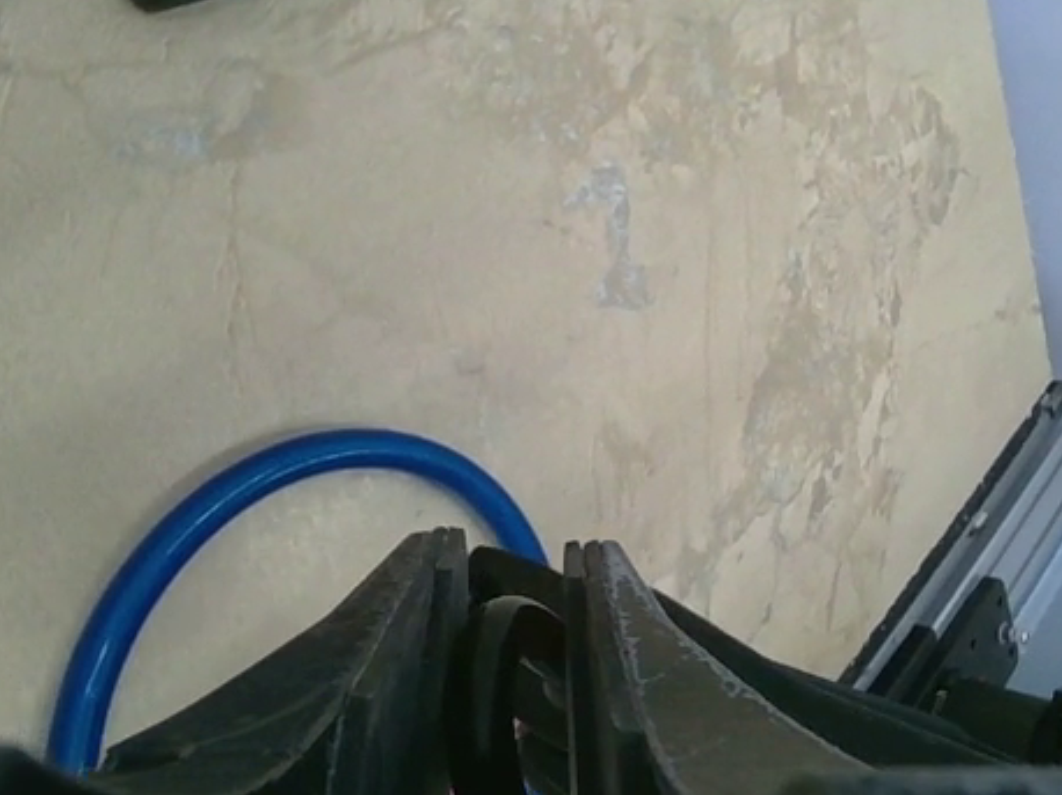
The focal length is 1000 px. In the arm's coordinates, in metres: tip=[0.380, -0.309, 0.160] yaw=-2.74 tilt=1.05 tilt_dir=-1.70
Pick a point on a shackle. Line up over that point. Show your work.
Shackle: pixel (504, 756)
Spot straight below the gripper: (151, 478)
Offset right in the image ≈ -0.019 m, after correcting for the viewing angle (in raw pixels, the point is right of the landing spot)
Offset up in the image ≈ -0.020 m
Image right, in the arm's axes = (cos(yaw), sin(yaw)) = (cos(-2.74), sin(-2.74)) = (-0.920, -0.391)
Image up, in the arm's axes = (-sin(yaw), cos(yaw)) = (0.391, -0.920)
Move = offset right · image right + offset up · image up = -0.019 · (-0.920, -0.391) + (-0.020) · (0.391, -0.920) = (0.010, 0.026) m
Goal = tip + move = (0.380, -0.309) + (0.010, 0.026) = (0.390, -0.283) m
Length of the move = √(0.010² + 0.026²) = 0.028 m
Lined up already (within 0.02 m)? 0.028 ≥ 0.02, so no
